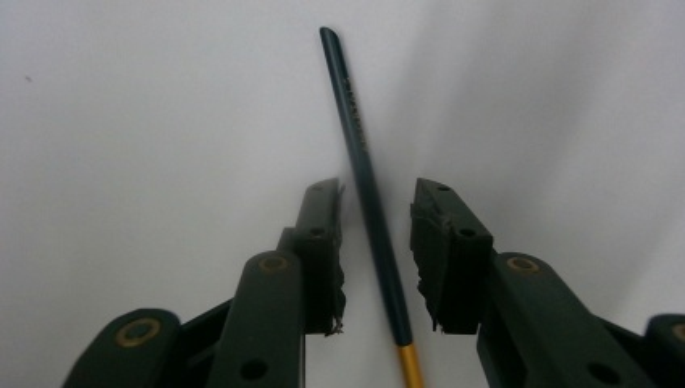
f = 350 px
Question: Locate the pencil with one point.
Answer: (356, 122)

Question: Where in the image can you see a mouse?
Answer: no mouse in view

